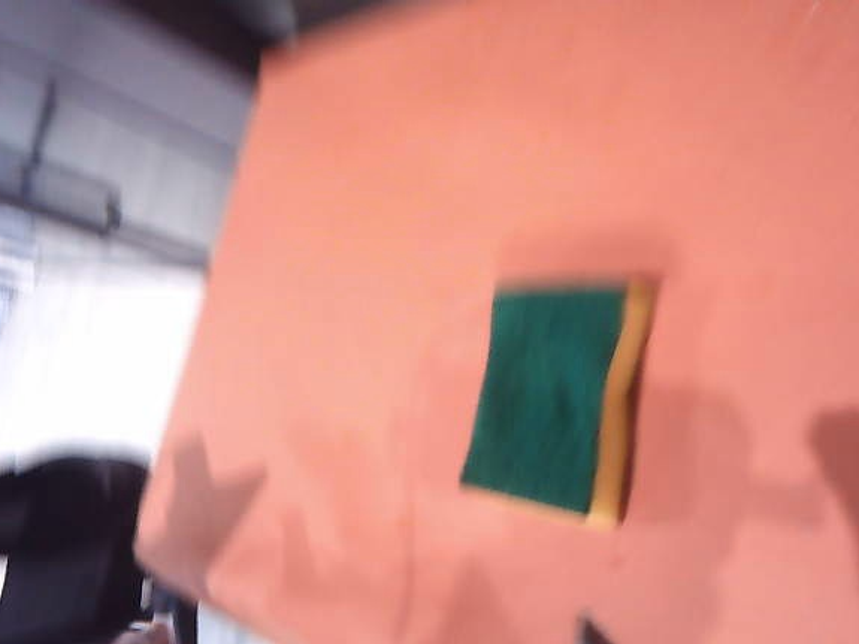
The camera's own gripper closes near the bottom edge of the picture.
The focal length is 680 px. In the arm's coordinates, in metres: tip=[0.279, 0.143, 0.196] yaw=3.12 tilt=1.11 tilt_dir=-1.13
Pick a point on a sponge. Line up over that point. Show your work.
Sponge: at (553, 402)
Spot straight below the gripper: (808, 634)
Error right in the picture ≈ -0.080 m
Error up in the picture ≈ 0.092 m
Picture right, in the arm's axes = (cos(yaw), sin(yaw)) = (cos(3.12), sin(3.12)) = (-1.000, 0.022)
Picture up, in the arm's axes = (-sin(yaw), cos(yaw)) = (-0.022, -1.000)
Move = error right × picture right + error up × picture up = -0.080 × (-1.000, 0.022) + 0.092 × (-0.022, -1.000) = (0.078, -0.094) m
Goal = tip + move = (0.279, 0.143) + (0.078, -0.094) = (0.357, 0.049) m
Length of the move = √(0.078² + (-0.094)²) = 0.122 m
Lined up already (within 0.02 m)? 0.122 ≥ 0.02, so no
